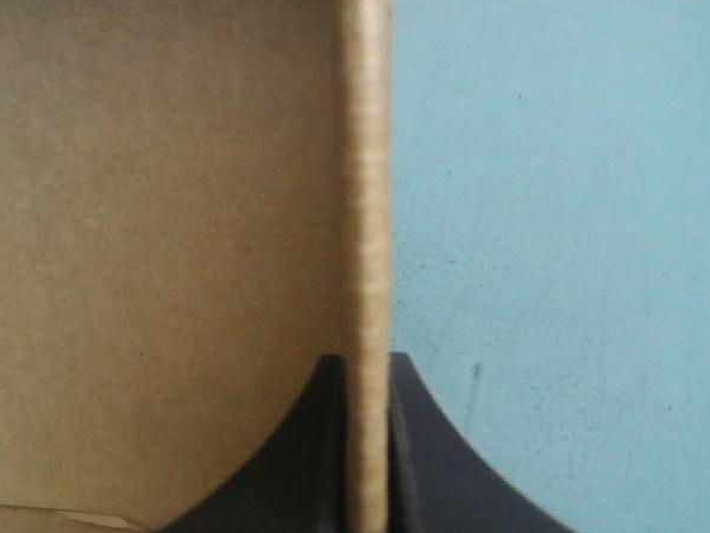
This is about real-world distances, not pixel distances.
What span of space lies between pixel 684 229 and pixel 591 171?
0.252 ft

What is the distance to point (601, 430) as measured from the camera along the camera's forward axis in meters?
0.393

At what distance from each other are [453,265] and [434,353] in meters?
0.063

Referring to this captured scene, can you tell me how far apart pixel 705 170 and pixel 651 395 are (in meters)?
0.175

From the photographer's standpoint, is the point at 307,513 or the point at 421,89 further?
the point at 421,89

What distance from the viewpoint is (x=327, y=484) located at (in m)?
0.076

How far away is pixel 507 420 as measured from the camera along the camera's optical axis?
392 millimetres

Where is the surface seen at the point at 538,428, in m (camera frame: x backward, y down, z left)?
(-0.391, 0.106, -0.120)

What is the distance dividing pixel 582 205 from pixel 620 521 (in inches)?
8.32

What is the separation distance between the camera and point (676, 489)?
1.265 ft

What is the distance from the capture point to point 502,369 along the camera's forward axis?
399 millimetres

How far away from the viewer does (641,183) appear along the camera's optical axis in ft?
1.428

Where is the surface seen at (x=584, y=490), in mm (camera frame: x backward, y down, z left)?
(-384, 143, -146)

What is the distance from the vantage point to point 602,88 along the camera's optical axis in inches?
17.81

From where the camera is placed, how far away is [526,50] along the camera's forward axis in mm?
457

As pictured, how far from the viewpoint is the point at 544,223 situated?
42.5 cm

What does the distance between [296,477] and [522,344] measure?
0.350 metres

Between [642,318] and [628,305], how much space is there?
0.013m

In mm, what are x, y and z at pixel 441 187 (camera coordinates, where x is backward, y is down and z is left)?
(-428, -58, -64)

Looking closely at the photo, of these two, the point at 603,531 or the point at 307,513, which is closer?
the point at 307,513
